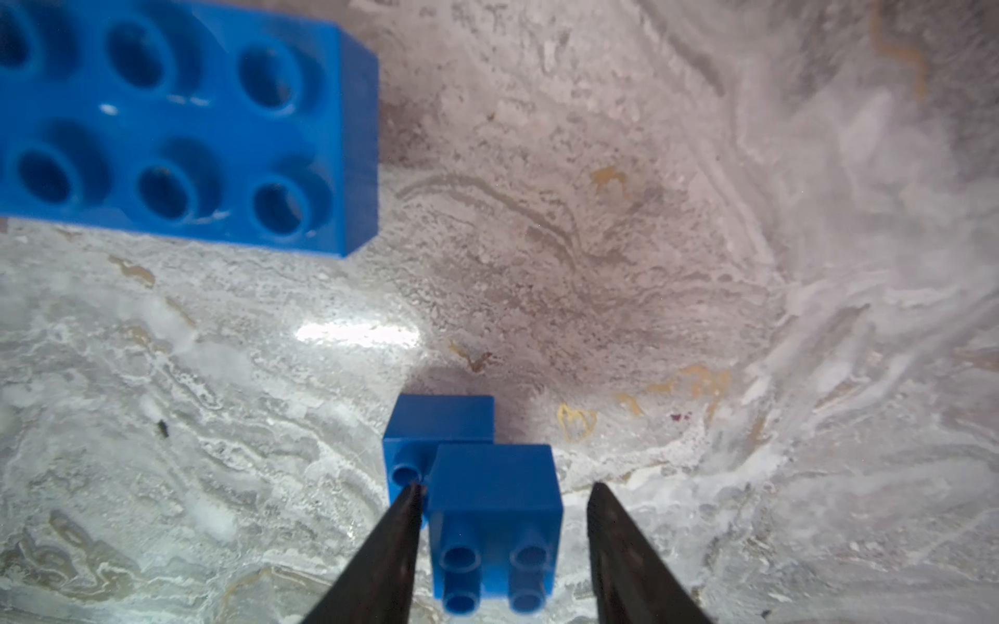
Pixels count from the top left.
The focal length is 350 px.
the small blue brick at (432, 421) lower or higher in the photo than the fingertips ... Higher.
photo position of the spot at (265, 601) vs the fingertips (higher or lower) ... Lower.
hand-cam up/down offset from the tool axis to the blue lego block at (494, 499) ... Up 0.016 meters.
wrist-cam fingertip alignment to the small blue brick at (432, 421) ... Left 0.021 meters, then up 0.012 meters.
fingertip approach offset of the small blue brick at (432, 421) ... 0.016 meters.
